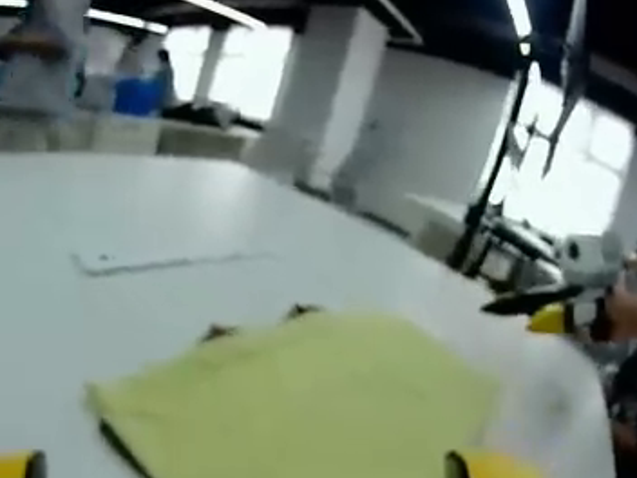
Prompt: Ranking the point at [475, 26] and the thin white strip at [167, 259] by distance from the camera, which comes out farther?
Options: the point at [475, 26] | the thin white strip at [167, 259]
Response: the point at [475, 26]

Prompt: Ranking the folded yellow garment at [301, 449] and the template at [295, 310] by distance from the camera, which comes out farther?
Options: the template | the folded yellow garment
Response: the template

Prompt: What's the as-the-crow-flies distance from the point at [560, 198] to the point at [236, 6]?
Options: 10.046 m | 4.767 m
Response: 4.767 m

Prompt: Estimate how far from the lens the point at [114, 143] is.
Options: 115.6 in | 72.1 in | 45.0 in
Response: 72.1 in

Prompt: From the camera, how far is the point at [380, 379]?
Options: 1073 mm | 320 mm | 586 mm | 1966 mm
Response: 320 mm

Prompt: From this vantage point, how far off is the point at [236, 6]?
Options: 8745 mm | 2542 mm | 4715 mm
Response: 4715 mm

